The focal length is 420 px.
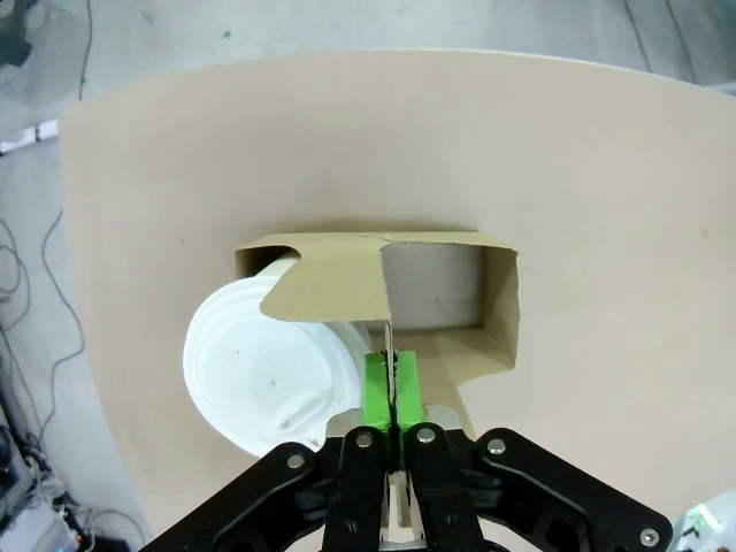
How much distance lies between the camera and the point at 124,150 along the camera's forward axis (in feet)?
1.04

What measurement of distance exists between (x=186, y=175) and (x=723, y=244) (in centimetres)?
56.7

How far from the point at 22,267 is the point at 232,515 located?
1.68 m

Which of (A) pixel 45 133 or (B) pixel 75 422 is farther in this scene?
(B) pixel 75 422

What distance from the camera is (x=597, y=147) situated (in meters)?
0.33

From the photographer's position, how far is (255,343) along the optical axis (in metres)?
0.23

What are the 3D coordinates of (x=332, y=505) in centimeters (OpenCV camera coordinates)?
(-0.8, 4.9, 8.2)

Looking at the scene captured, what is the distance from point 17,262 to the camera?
1.18 metres

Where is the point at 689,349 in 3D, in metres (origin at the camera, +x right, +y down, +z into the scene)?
(0.370, 0.077, 0.375)

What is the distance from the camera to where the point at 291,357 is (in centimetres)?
23.2

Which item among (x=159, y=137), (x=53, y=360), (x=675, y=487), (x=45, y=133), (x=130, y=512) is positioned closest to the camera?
(x=159, y=137)

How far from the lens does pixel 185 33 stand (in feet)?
3.56

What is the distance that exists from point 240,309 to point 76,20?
163.1 centimetres

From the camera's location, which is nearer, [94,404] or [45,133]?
[45,133]

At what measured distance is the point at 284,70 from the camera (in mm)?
310

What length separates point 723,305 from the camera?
36.8 centimetres

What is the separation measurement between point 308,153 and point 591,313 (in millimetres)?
296

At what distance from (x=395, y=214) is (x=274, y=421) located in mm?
188

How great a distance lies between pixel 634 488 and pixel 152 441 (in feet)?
1.87

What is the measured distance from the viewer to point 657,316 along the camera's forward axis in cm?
36.5

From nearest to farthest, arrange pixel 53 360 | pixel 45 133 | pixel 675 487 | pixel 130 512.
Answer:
pixel 675 487 → pixel 45 133 → pixel 53 360 → pixel 130 512

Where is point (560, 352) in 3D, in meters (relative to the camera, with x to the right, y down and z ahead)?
(0.184, 0.067, 0.366)

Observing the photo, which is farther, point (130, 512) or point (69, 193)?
point (130, 512)
